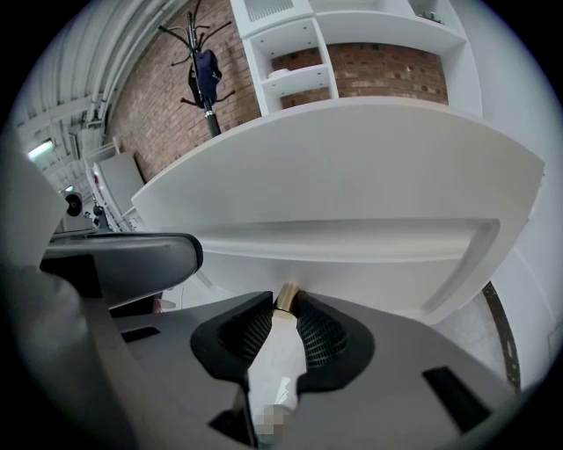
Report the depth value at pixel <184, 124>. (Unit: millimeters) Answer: 811 mm
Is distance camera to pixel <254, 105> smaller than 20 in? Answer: no
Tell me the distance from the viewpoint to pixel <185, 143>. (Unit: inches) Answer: 36 in
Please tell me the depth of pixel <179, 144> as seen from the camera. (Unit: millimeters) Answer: 938 mm
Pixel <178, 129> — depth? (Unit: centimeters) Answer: 85 cm
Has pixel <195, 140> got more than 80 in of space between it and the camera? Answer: no
